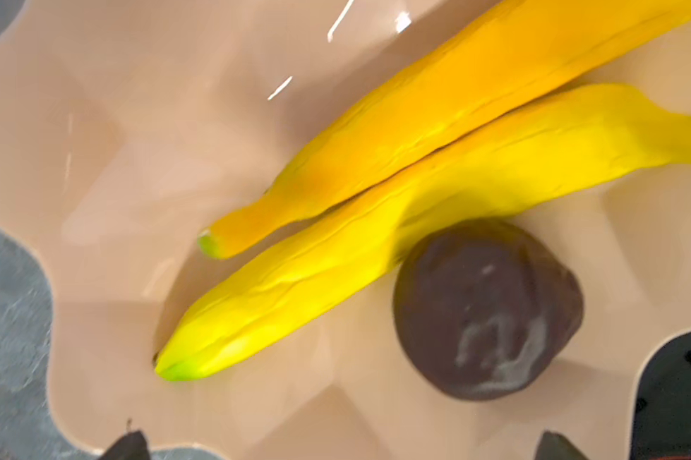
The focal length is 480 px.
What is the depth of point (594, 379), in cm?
16.5
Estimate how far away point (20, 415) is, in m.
0.249
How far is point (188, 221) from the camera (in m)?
0.193
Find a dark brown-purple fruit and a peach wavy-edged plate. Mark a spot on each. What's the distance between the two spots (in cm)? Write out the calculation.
Dark brown-purple fruit: at (486, 310), depth ≈ 14.7 cm
Peach wavy-edged plate: at (169, 2), depth ≈ 16.2 cm
Difference in the image plane ≈ 14.0 cm
Depth difference = 16.2 - 14.7 = 1.5 cm
Total distance = sqrt(difference in the image plane^2 + depth difference^2) = sqrt(14.0^2 + 1.5^2) = 14.1 cm
